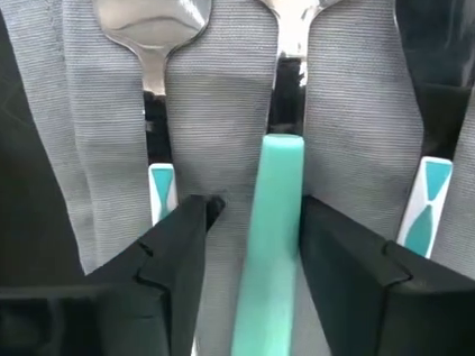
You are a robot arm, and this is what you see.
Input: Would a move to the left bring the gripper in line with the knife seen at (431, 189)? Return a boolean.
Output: false
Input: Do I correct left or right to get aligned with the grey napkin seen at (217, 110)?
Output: left
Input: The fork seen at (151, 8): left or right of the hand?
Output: left
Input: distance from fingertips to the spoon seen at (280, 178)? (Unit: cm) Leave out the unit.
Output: 2.1
